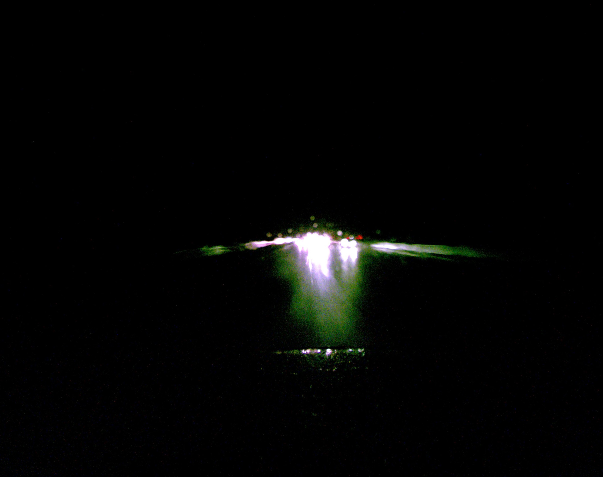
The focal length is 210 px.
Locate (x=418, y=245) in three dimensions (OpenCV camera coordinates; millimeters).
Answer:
(9726, 386, 17712)

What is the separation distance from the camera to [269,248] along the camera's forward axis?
106 ft

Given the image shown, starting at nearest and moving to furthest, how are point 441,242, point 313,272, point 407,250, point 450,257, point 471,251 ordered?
point 313,272 → point 471,251 → point 450,257 → point 441,242 → point 407,250

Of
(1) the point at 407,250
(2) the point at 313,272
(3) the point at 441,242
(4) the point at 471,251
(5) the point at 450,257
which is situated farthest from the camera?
(1) the point at 407,250

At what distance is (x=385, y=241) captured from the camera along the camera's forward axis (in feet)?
84.5

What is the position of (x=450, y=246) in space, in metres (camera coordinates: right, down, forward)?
(9.89, 0.36, 14.20)

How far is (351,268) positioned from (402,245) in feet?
39.1

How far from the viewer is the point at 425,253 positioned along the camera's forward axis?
16552 millimetres

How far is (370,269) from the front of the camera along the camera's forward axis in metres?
10.6

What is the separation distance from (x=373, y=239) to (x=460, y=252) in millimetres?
18666

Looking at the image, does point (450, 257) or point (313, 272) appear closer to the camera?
point (313, 272)

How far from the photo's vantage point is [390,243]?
23.5 metres

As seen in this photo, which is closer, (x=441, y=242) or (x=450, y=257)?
(x=450, y=257)

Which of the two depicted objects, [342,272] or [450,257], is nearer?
[342,272]

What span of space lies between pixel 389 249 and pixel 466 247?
425 inches

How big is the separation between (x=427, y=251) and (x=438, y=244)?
116 cm

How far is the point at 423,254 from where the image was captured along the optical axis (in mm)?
16534

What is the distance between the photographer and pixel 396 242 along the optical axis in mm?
22592

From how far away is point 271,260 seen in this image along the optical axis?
649 inches

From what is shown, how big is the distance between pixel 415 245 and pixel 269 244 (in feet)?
82.7

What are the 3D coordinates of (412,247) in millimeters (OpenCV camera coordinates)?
(9636, 579, 18526)

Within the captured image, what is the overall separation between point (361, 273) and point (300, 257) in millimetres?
9359

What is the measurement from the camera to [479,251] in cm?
1130
